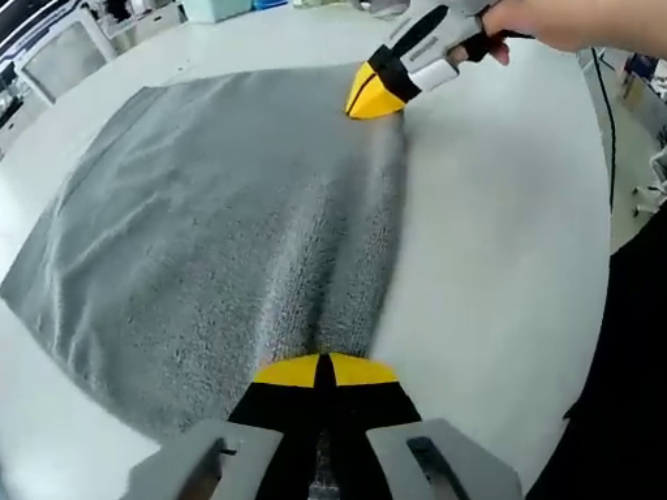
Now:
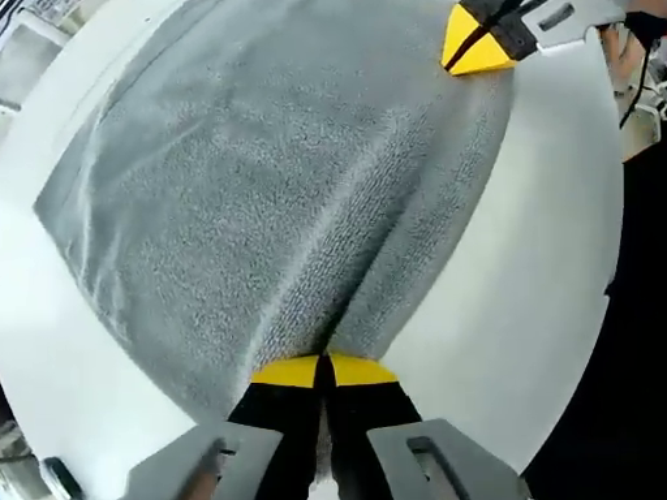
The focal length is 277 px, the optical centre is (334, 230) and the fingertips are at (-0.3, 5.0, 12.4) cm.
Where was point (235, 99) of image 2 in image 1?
[184, 169]
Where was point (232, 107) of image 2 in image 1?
[183, 175]
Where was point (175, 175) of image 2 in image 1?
[139, 236]
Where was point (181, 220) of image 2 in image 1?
[150, 272]
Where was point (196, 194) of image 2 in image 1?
[161, 248]
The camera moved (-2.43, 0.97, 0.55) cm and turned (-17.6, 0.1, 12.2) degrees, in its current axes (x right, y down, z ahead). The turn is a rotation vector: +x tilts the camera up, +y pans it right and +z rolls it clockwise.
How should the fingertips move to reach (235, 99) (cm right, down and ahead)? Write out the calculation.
In image 1: (184, 169)
Lens distortion: too large to triangulate
Depth by eye: about 16.0 cm
Right of the camera: about -6.5 cm
Down from the camera: about -8.7 cm
Offset = (right, down, depth) - fingertips = (-6.5, -8.7, 16.0) - (-0.3, 5.0, 12.4) = (-6.2, -13.7, 3.6) cm
Would closing now pinch that exact spot? no
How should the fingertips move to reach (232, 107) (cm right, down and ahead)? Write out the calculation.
In image 1: (183, 175)
Lens distortion: too large to triangulate
Depth by eye: about 15.8 cm
Right of the camera: about -6.6 cm
Down from the camera: about -8.0 cm
Offset = (right, down, depth) - fingertips = (-6.6, -8.0, 15.8) - (-0.3, 5.0, 12.4) = (-6.3, -13.0, 3.4) cm
Would closing now pinch that exact spot? no
